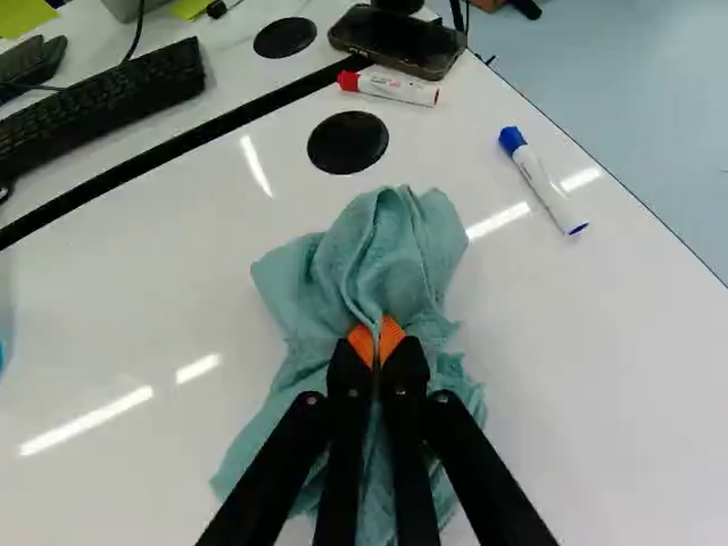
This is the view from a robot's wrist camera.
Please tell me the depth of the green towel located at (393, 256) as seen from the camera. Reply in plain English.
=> The camera is separated from the green towel located at (393, 256) by 145 mm.
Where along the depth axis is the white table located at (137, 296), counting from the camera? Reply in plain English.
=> Seen from the camera, the white table located at (137, 296) lies at a depth of 255 mm.
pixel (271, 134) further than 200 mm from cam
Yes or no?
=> yes
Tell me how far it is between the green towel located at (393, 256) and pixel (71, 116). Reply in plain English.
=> The 3D distance between the green towel located at (393, 256) and pixel (71, 116) comes to 459 mm.
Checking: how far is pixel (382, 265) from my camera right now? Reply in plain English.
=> The camera's distance to pixel (382, 265) comes out to 143 mm.
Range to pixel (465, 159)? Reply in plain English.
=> The camera is separated from pixel (465, 159) by 270 mm.
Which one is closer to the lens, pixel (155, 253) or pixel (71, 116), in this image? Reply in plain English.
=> Pixel (155, 253) and pixel (71, 116) differ in depth, and the closer of them is pixel (155, 253).
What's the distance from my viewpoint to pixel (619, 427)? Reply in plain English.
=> Seen from the camera, pixel (619, 427) lies at a depth of 179 mm.
